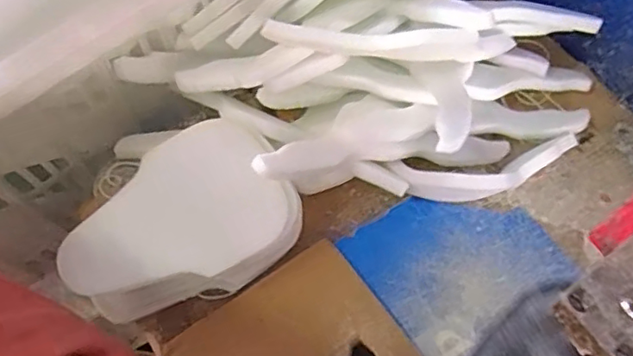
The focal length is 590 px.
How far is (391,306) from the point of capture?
0.48 m

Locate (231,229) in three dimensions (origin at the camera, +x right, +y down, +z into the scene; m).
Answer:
(-0.062, 0.038, 0.435)

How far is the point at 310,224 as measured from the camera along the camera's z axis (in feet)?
1.67

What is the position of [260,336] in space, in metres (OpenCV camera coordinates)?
(-0.043, 0.122, 0.458)

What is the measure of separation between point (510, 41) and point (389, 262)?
235 mm

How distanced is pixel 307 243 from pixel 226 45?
0.18 meters

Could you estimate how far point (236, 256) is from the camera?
42.9cm

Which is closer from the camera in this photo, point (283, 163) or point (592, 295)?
point (592, 295)

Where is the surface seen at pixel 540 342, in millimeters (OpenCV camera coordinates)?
(113, 83, 299)

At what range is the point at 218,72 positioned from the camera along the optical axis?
1.604 ft

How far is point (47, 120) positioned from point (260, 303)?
242mm

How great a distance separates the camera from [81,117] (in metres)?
0.54

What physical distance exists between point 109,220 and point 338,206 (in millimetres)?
190

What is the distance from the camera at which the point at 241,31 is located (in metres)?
0.50

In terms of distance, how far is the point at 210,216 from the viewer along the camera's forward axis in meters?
0.44

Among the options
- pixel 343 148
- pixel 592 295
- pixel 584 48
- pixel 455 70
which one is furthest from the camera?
pixel 584 48

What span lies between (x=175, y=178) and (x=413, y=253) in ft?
0.67

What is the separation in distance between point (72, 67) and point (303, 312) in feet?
0.81

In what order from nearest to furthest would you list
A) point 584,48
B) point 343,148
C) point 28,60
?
point 28,60 → point 343,148 → point 584,48

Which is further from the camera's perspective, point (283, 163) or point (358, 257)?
point (358, 257)

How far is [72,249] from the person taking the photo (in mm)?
429

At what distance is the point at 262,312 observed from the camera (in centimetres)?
46.6
